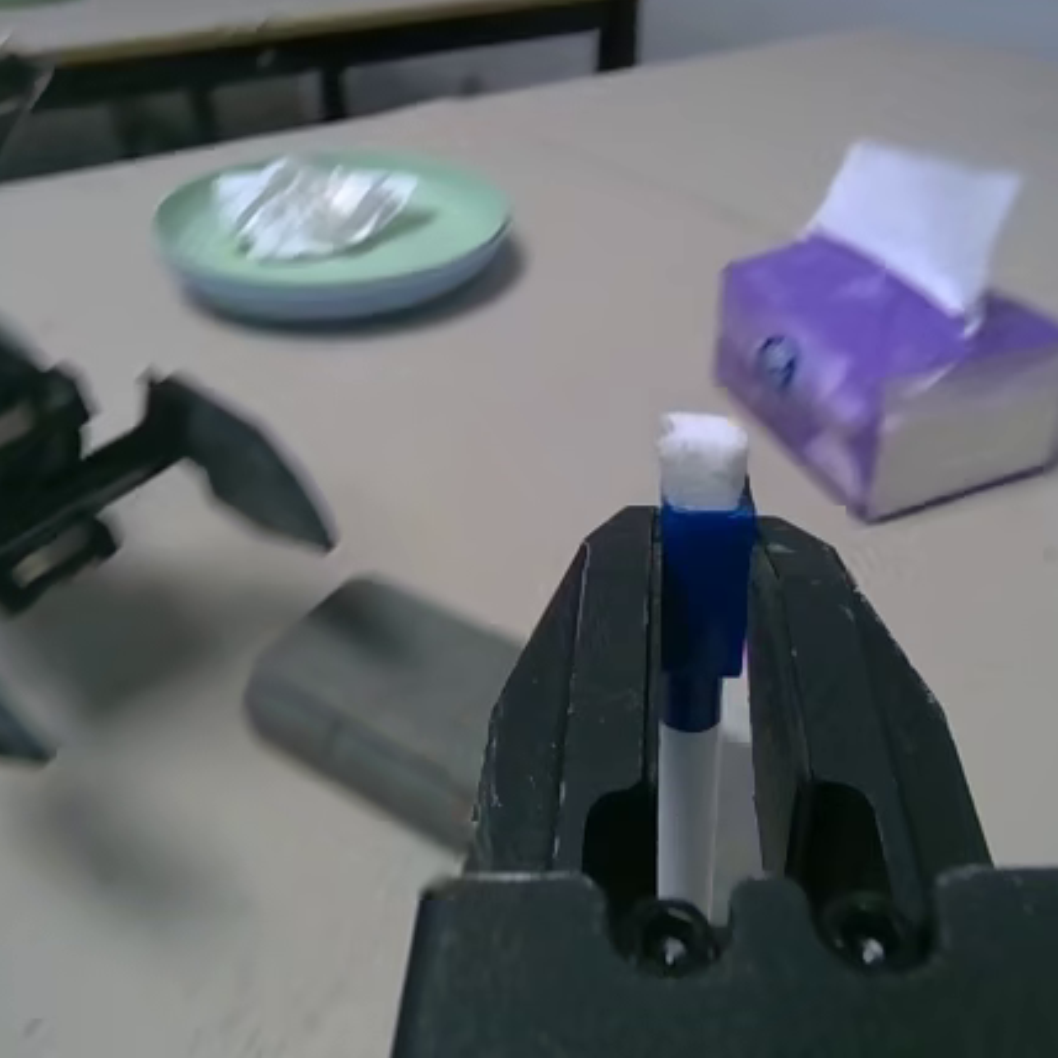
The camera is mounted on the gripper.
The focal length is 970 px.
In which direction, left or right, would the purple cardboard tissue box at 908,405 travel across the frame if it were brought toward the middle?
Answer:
left
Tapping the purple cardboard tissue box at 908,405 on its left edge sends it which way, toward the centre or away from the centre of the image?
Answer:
away from the centre
